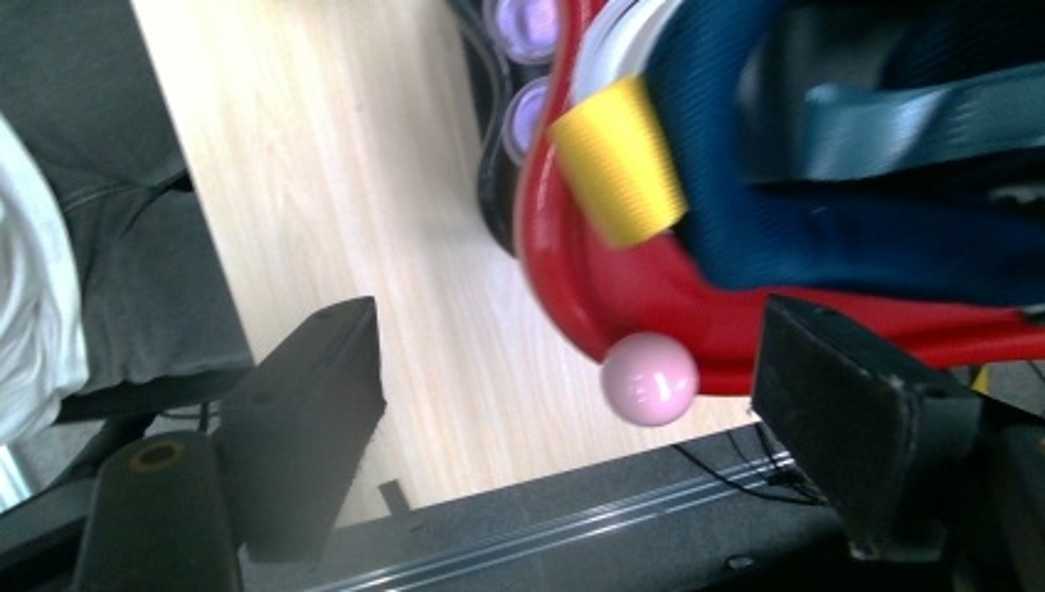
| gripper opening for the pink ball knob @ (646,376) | 30 mm |
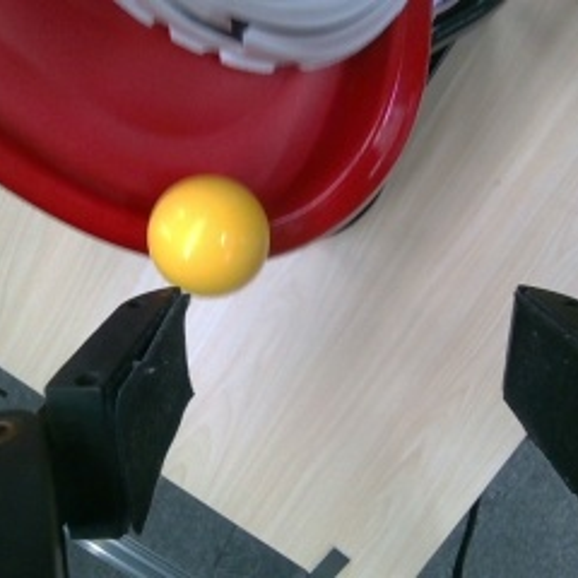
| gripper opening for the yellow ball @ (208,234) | 30 mm |
